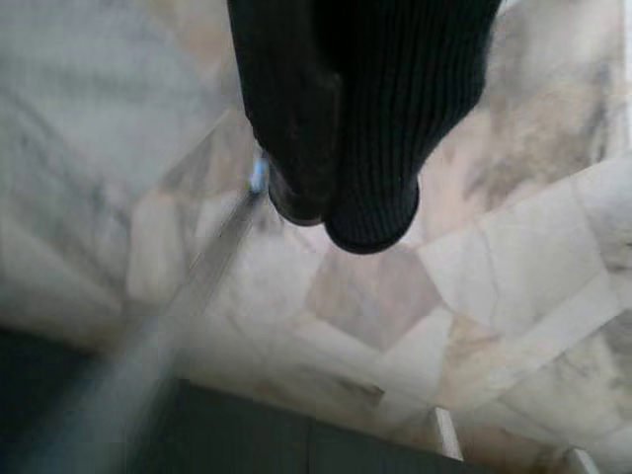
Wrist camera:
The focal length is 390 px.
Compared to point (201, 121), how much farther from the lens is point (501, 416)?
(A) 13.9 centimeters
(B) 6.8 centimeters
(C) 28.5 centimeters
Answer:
(C) 28.5 centimeters
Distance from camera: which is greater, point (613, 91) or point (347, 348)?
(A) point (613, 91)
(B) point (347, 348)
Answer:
(B) point (347, 348)
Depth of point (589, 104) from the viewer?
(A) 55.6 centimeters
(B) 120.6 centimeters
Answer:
(A) 55.6 centimeters
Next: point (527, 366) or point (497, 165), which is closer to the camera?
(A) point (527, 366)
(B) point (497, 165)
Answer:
(B) point (497, 165)
